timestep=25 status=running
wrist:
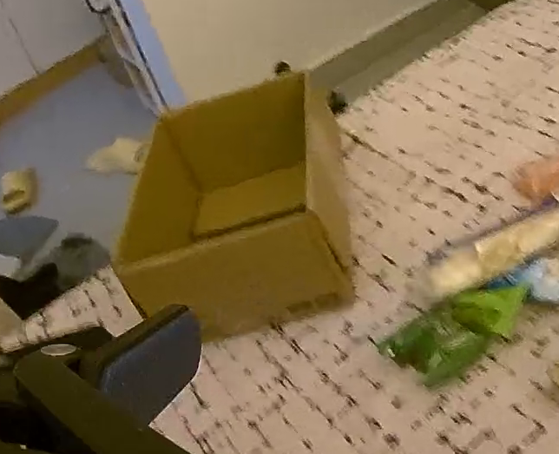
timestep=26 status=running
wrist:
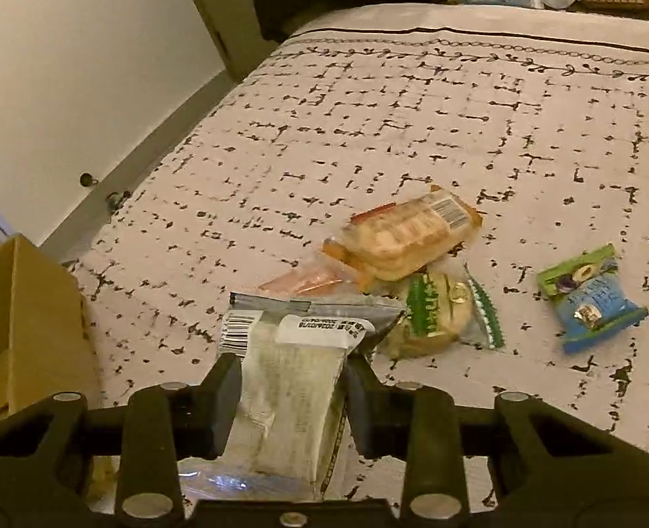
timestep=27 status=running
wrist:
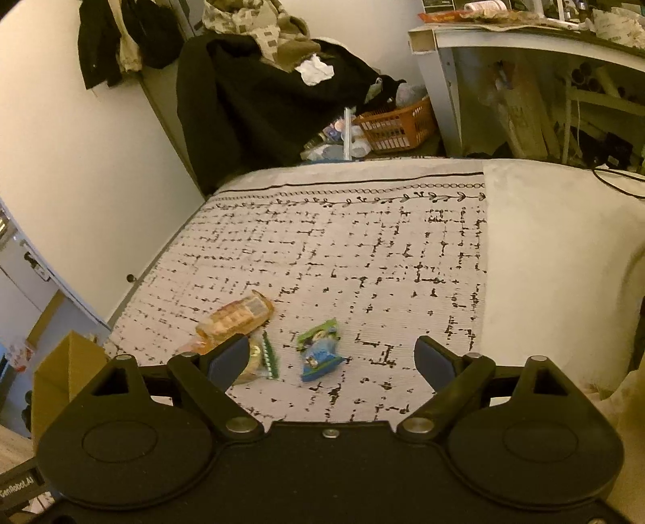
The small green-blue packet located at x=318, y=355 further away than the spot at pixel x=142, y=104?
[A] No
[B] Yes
A
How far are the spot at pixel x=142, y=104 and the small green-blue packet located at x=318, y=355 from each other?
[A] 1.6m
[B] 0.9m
A
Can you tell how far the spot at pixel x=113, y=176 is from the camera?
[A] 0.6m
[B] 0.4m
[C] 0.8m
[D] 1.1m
D
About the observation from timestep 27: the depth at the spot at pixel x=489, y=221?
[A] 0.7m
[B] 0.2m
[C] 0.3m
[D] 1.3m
C
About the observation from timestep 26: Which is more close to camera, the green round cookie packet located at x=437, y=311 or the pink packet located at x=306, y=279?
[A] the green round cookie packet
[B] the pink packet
A
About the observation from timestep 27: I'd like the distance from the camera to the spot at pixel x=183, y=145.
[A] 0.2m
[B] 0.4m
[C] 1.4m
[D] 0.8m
C
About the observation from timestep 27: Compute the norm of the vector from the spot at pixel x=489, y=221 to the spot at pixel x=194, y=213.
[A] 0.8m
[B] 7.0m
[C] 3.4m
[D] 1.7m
D
